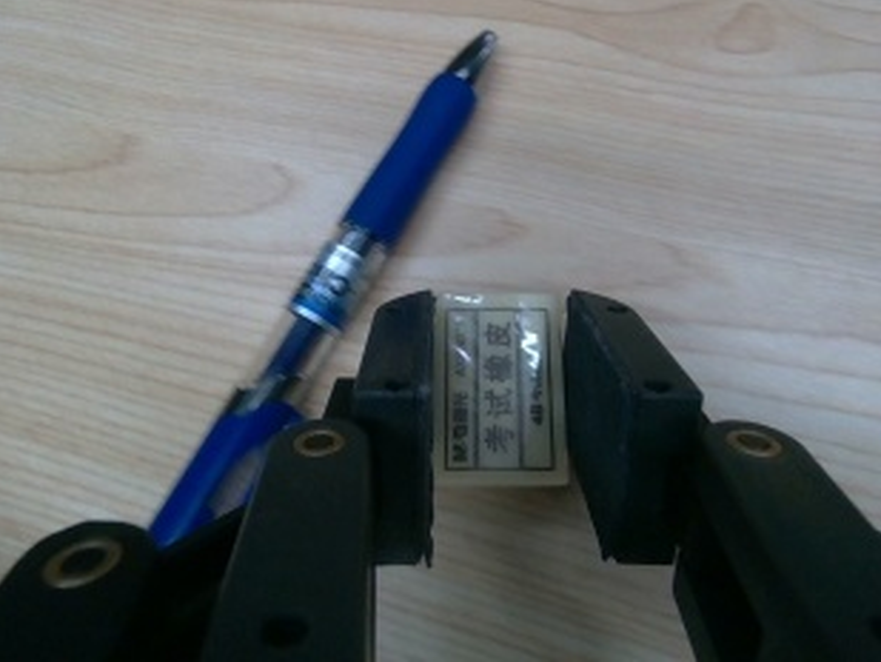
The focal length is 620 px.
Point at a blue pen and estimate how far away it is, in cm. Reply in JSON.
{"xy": [209, 492], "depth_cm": 10.7}
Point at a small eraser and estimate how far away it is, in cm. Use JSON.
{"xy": [500, 375], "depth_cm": 9.4}
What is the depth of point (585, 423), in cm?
8.7
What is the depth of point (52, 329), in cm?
13.1
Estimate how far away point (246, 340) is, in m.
0.125
